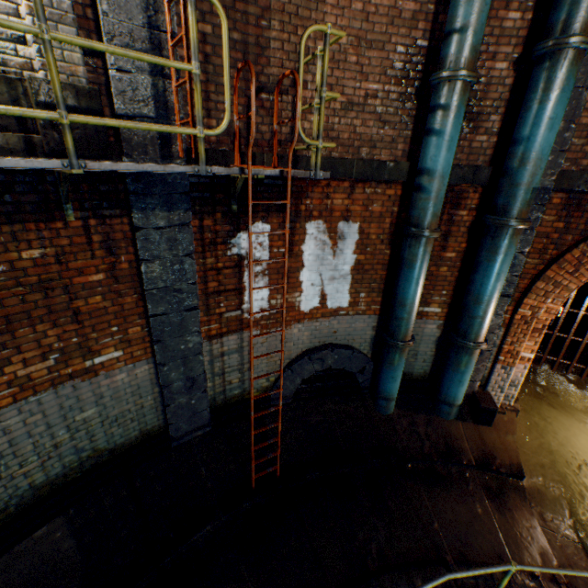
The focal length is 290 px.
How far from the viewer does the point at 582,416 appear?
682 centimetres

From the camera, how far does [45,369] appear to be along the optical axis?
341 cm

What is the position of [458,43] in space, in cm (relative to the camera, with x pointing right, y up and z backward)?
(203, 309, -362)

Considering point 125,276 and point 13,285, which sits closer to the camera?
point 13,285

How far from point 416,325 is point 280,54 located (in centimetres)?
497

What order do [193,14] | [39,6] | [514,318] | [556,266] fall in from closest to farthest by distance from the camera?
[39,6] → [193,14] → [556,266] → [514,318]

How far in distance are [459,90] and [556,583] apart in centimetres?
650

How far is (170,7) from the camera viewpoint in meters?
2.91

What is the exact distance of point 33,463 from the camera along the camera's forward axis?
3.61 meters

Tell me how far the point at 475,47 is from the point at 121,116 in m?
4.24

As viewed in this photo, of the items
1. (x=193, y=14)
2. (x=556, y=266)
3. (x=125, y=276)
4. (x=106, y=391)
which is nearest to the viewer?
(x=193, y=14)

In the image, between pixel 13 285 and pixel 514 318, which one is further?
pixel 514 318

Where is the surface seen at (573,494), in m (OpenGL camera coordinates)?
(4.86, -3.49, -5.11)

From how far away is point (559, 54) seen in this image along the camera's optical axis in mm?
3631

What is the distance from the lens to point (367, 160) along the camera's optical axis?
14.6 ft

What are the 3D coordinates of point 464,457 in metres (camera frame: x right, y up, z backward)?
(3.09, -2.96, -5.33)

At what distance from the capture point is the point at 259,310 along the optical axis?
4992 mm

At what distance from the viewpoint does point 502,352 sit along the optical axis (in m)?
5.72

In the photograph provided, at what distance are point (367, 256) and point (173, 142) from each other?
135 inches

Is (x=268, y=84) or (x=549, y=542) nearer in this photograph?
(x=268, y=84)

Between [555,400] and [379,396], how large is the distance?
5001 mm

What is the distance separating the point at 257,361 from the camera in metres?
5.39

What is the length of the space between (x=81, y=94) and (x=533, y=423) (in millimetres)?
9293
